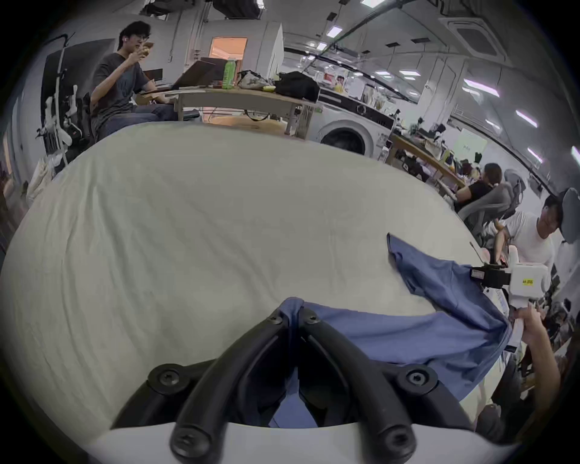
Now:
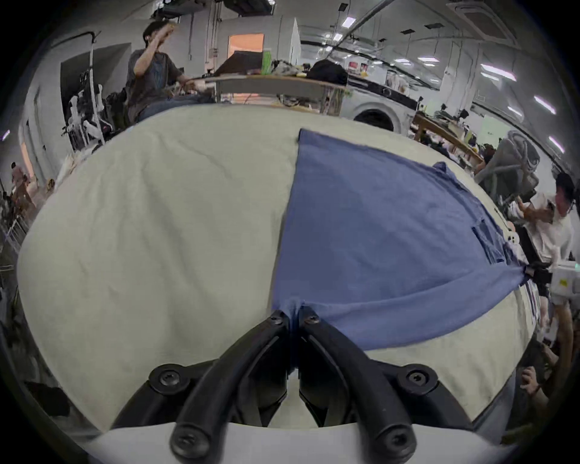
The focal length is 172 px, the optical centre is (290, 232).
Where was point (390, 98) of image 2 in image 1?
[364, 116]
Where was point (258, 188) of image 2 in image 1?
[155, 309]
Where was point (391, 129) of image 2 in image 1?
[363, 150]
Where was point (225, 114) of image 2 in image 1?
[167, 146]
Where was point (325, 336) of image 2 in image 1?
on the gripper
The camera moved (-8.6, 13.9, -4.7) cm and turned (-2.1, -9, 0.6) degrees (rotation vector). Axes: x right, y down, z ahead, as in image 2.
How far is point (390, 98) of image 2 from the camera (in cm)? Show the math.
In image 1: (364, 116)
Lens distortion: too large to triangulate
Depth by eye ≈ 83.0 cm
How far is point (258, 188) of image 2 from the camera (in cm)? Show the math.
In image 1: (155, 309)
Lens distortion: too large to triangulate
Depth by eye ≈ 21.4 cm
